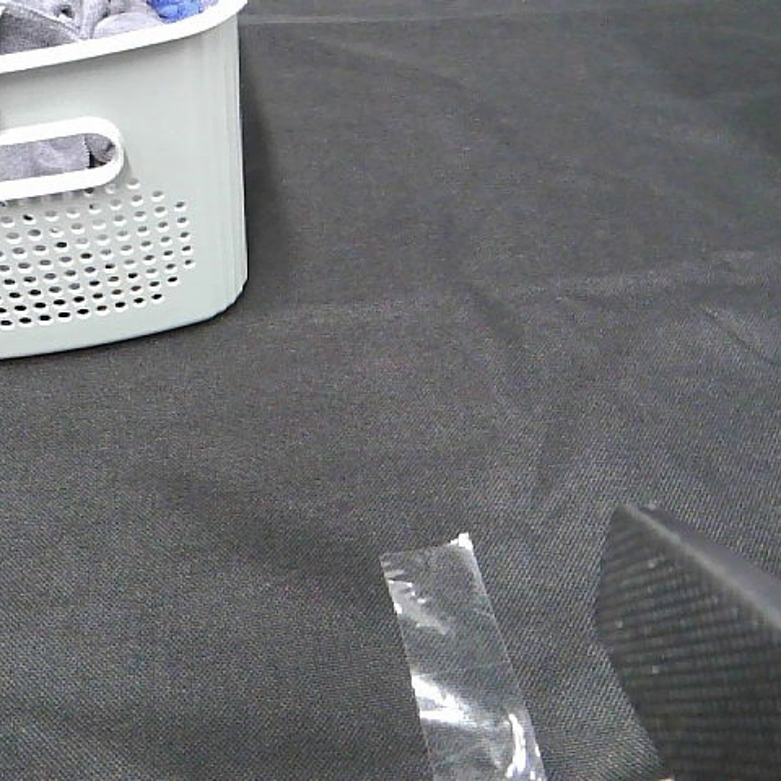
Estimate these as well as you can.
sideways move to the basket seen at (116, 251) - 8.2 cm to the left
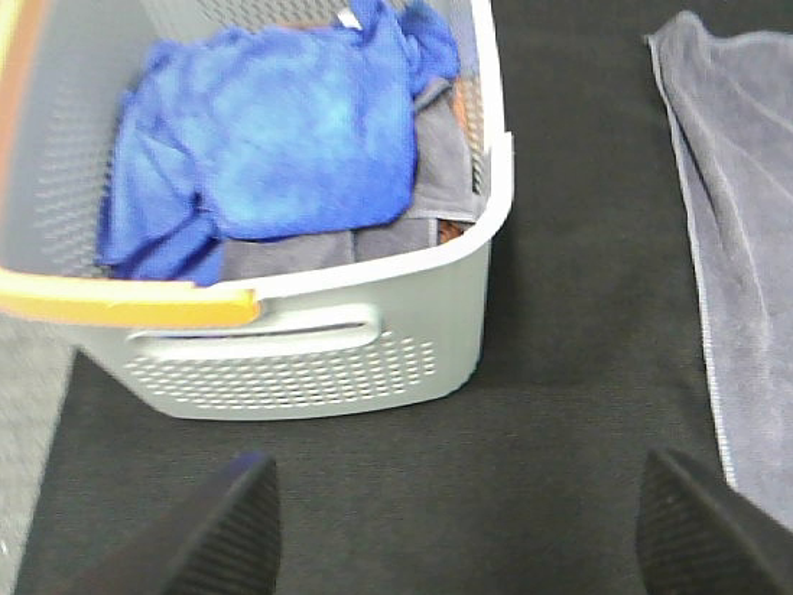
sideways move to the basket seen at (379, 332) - 3.6 cm to the left
